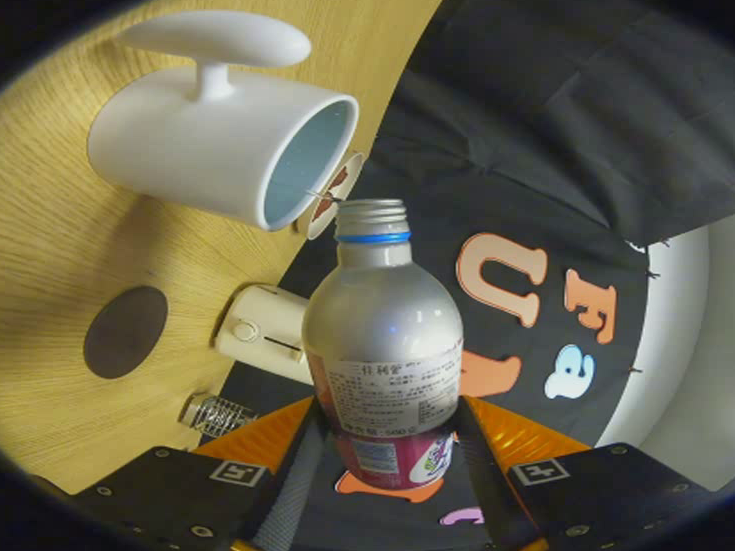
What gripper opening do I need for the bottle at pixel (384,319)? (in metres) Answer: 0.058 m
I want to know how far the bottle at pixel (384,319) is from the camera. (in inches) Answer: 4.1 in
